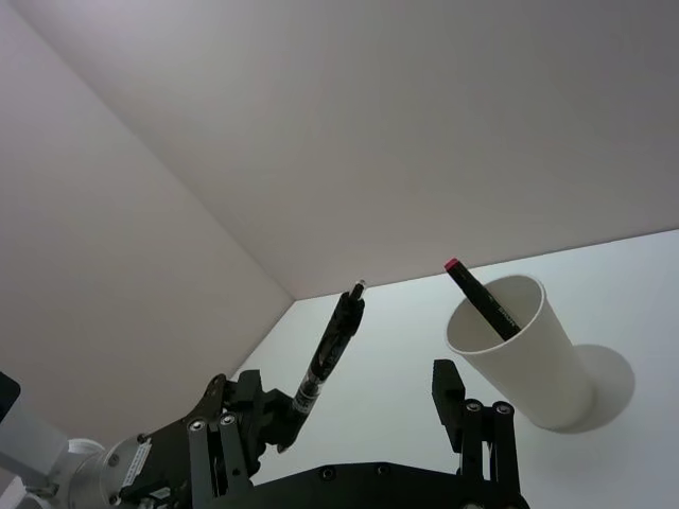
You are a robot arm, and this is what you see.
<question>Is the surface at column 158, row 494 less than 70 cm from the camera?</question>
<answer>yes</answer>
<question>I'm checking: the surface at column 550, row 381 further than 70 cm from the camera?</question>
<answer>no</answer>
<question>How far do you reckon the surface at column 305, row 244 is from the surface at column 101, row 152? Tell me briefly.</question>
<answer>Looks like 45.9 cm.</answer>
<question>Does the surface at column 101, row 152 sit beyond the 190 cm mark from the camera?</question>
<answer>no</answer>
<question>Pick the farther one: the surface at column 352, row 488 or the surface at column 305, row 244. Tell me briefly.</question>
<answer>The surface at column 305, row 244 sits farther back.</answer>
<question>From where this photo was taken, how far away is the surface at column 73, row 476? Tell me briefly.</question>
<answer>It's 31.8 cm away.</answer>
<question>please estimate depth for the surface at column 416, row 138
Tell me briefly.</question>
<answer>It's roughly 53.5 cm from the lens.</answer>
<question>What is the Euclidean distance between the surface at column 550, row 381 and the surface at column 73, row 476? Tell me briefly.</question>
<answer>Best guess: 37.2 cm.</answer>
